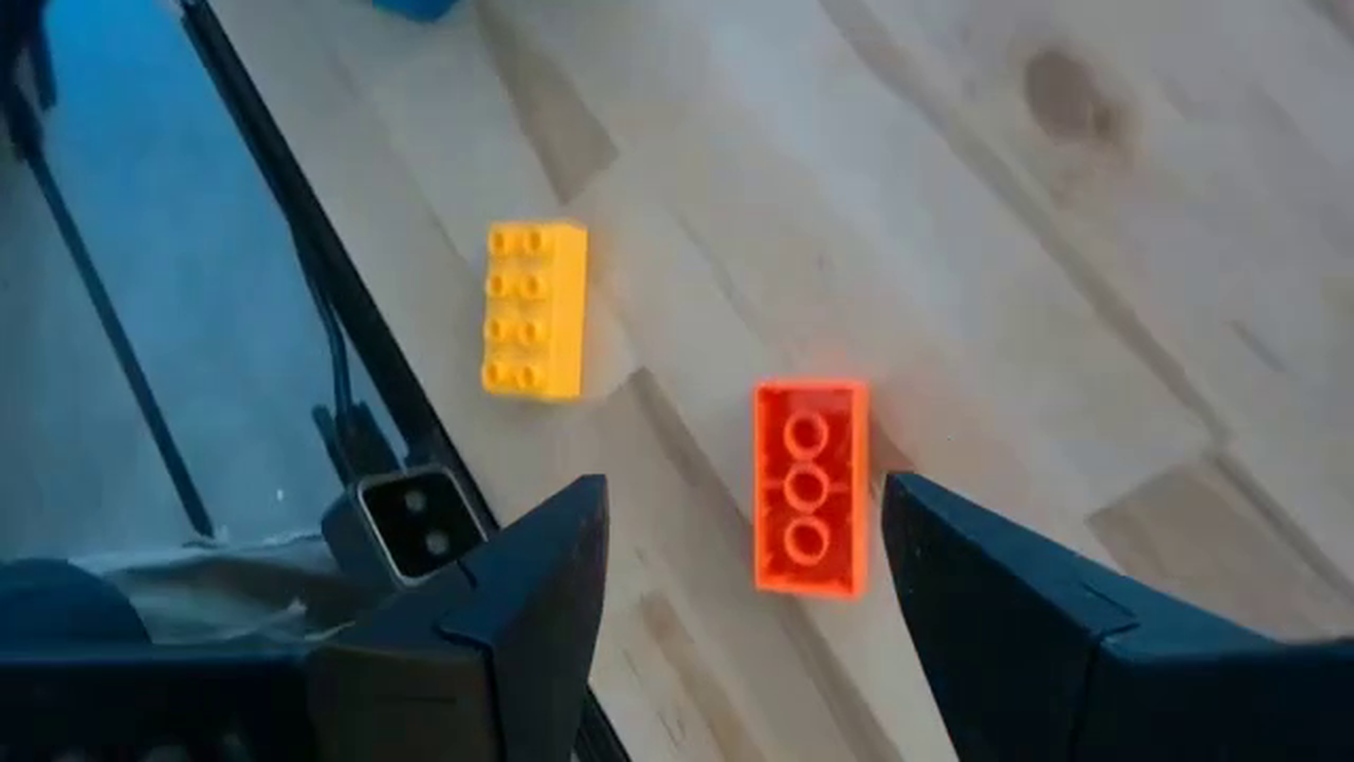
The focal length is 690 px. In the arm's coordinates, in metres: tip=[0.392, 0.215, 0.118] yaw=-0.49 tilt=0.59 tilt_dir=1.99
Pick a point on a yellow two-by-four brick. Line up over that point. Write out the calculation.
Yellow two-by-four brick: pixel (538, 250)
Where the gripper would land: (902, 437)
Offset right in the image ≈ -0.118 m
Offset up in the image ≈ 0.063 m
Image right, in the arm's axes = (cos(yaw), sin(yaw)) = (cos(-0.49), sin(-0.49)) = (0.882, -0.471)
Image up, in the arm's axes = (-sin(yaw), cos(yaw)) = (0.471, 0.882)
Move = offset right · image right + offset up · image up = -0.118 · (0.882, -0.471) + 0.063 · (0.471, 0.882) = (-0.074, 0.111) m
Goal = tip + move = (0.392, 0.215) + (-0.074, 0.111) = (0.318, 0.326) m
Distance to move = √((-0.074)² + 0.111²) = 0.133 m
Lined up already (within 0.02 m)? 0.133 ≥ 0.02, so no
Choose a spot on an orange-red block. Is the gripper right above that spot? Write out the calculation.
Orange-red block: pixel (811, 411)
Where the gripper would land: (902, 437)
Offset right in the image ≈ -0.022 m
Offset up in the image ≈ 0.009 m
Image right, in the arm's axes = (cos(yaw), sin(yaw)) = (cos(-0.49), sin(-0.49)) = (0.882, -0.471)
Image up, in the arm's axes = (-sin(yaw), cos(yaw)) = (0.471, 0.882)
Move = offset right · image right + offset up · image up = -0.022 · (0.882, -0.471) + 0.009 · (0.471, 0.882) = (-0.015, 0.018) m
Goal = tip + move = (0.392, 0.215) + (-0.015, 0.018) = (0.377, 0.233) m
Distance to move = √((-0.015)² + 0.018²) = 0.023 m
Lined up (within 0.02 m)? 0.023 ≥ 0.02, so no
